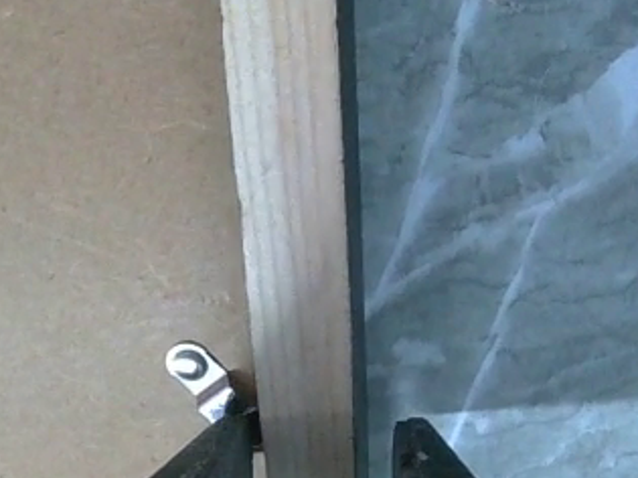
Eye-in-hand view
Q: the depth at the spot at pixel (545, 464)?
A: 15.8 cm
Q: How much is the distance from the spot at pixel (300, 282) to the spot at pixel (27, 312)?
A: 5.8 cm
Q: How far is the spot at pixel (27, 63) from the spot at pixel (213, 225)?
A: 3.8 cm
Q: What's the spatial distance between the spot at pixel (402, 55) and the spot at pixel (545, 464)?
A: 7.9 cm
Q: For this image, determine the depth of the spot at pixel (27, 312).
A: 15.8 cm
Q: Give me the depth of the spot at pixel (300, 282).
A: 12.9 cm
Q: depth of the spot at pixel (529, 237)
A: 14.2 cm
